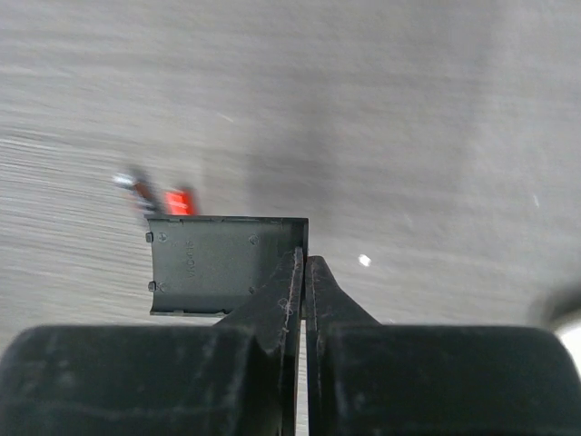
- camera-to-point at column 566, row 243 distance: 17.1 centimeters.
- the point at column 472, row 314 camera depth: 19.2 centimeters.
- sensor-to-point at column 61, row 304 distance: 24.8 centimeters.
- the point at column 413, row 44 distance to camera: 16.0 centimeters.
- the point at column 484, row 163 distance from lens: 16.9 centimeters.
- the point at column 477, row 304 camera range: 19.0 centimeters.
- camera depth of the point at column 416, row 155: 17.4 centimeters.
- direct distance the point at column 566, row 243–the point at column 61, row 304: 28.1 centimeters.
